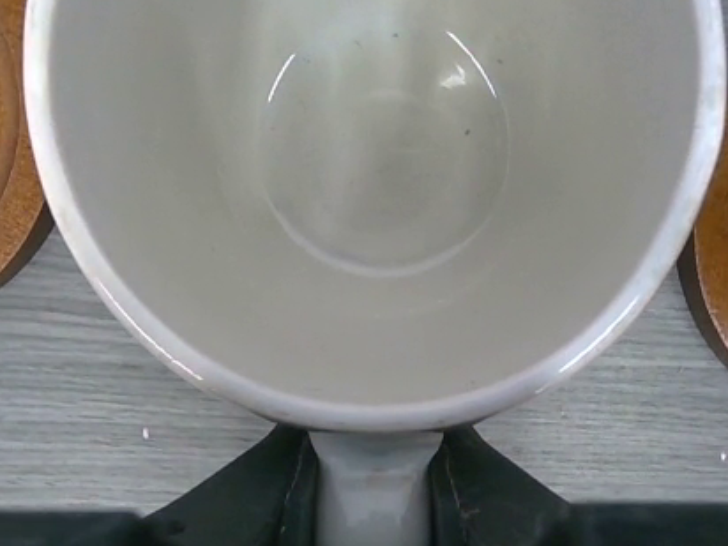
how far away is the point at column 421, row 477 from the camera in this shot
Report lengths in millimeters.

It's 97 mm away.

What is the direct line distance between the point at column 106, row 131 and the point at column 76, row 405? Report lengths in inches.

Approximately 4.2 in.

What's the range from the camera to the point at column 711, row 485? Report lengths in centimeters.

The camera is 17.9 cm from the point at column 711, row 485.

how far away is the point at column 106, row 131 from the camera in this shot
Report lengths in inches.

Around 3.8 in.

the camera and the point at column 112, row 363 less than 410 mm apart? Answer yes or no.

yes

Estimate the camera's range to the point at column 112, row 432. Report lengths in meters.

It's 0.179 m away.

